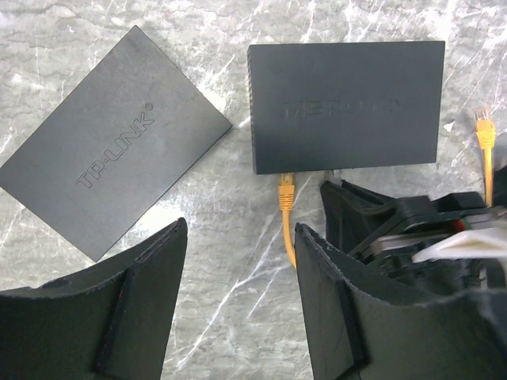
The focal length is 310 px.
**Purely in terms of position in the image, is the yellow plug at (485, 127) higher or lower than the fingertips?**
higher

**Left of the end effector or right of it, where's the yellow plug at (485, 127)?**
right

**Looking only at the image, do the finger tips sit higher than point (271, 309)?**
yes

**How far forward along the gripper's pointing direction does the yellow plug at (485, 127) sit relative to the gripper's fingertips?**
approx. 14.6 cm

